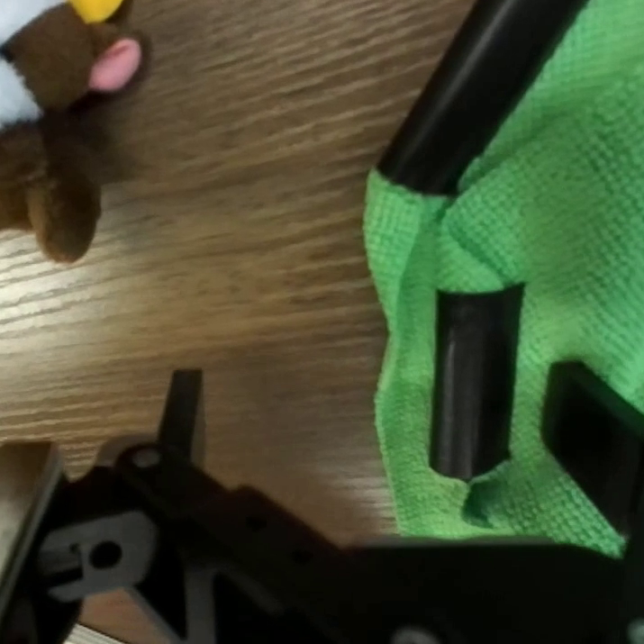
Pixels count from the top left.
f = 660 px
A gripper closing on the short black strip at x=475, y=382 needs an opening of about 2 cm.
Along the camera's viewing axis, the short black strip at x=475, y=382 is 15 cm out.
